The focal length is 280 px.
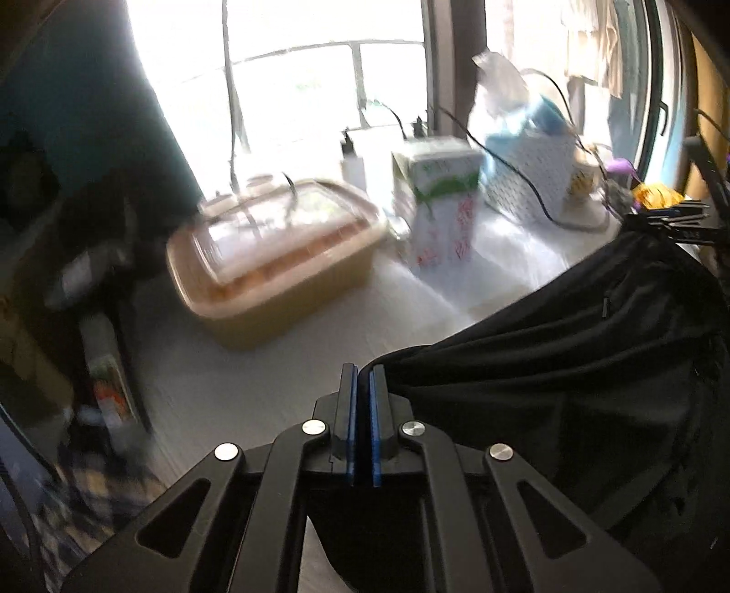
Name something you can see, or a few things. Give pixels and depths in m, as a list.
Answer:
- white desk (274, 379): 0.179 m

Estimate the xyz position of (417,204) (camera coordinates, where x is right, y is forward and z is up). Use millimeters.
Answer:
(41, 195, 72)

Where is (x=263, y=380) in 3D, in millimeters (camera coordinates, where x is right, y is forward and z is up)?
(-66, 179, -54)

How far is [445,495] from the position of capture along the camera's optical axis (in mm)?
51

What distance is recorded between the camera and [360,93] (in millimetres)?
1440

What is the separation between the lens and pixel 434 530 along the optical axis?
0.042 metres

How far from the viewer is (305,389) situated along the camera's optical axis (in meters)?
0.174

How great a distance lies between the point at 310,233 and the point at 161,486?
7.84 inches

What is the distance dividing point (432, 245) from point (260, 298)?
0.476ft

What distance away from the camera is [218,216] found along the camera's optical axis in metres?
0.204

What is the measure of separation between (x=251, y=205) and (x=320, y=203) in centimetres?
6.0

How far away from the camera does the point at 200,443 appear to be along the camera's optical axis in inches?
5.69

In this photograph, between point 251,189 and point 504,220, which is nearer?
point 251,189

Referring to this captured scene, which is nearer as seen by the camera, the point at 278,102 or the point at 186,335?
the point at 186,335

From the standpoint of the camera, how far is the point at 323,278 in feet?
0.629

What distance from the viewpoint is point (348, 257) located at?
0.613 ft

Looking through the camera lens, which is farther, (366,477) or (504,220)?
(504,220)

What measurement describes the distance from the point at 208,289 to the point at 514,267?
260 millimetres
